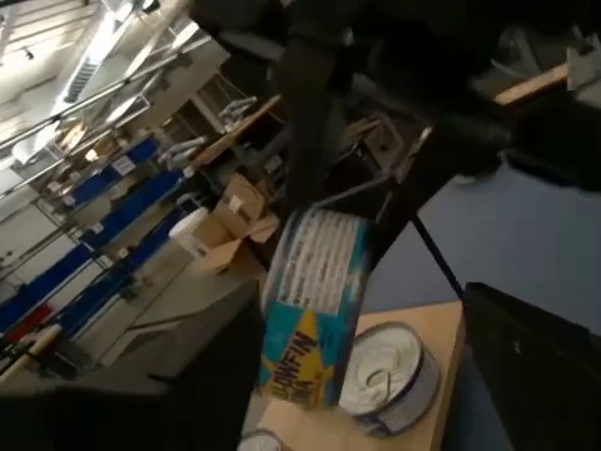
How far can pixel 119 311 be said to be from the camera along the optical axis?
4.405 metres

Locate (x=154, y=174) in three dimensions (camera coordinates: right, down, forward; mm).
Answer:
(-1623, -569, 4718)

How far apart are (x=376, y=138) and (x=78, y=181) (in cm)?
330.0

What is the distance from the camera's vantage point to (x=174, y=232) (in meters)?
3.851

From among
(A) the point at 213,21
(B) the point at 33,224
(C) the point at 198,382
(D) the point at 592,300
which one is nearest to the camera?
(C) the point at 198,382

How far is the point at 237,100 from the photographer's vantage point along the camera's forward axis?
4.503m

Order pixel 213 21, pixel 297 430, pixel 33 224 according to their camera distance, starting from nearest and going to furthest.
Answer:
pixel 213 21, pixel 297 430, pixel 33 224

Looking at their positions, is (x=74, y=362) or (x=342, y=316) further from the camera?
(x=74, y=362)

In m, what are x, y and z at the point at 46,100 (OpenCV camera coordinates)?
(-2.833, -1.400, 4.813)

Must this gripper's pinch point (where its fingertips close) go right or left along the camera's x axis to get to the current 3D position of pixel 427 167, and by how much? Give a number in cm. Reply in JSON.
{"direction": "right", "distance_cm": 3.1}

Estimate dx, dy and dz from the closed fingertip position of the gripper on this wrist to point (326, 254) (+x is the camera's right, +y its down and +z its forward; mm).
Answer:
(-11, -9, 39)

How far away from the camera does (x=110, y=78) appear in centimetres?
491.1

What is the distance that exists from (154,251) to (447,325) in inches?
186.89

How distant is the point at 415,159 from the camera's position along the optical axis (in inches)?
6.45

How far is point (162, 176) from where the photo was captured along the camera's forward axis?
185.39 inches

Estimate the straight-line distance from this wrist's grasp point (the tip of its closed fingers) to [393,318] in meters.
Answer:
0.301

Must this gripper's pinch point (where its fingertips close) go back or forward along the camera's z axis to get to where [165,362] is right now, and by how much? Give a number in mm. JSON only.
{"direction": "back", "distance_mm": 45}

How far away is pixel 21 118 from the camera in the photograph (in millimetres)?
4725

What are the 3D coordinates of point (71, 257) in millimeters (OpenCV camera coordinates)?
(-2420, 342, 4533)

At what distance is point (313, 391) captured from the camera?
146 millimetres

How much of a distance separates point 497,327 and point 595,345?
0.82 inches

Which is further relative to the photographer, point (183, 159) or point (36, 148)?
point (36, 148)

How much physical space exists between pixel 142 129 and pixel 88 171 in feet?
2.456

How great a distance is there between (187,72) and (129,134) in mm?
996

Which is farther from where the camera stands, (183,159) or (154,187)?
(154,187)

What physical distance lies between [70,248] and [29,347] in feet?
8.647

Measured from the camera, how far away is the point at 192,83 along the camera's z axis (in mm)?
4969
